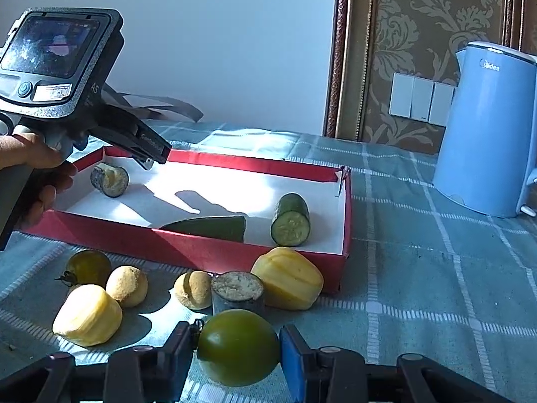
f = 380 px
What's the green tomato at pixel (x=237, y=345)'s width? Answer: Around 2.9 centimetres.
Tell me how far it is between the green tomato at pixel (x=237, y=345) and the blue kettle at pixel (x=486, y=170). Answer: Around 46.5 centimetres.
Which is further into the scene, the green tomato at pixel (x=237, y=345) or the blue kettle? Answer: The blue kettle.
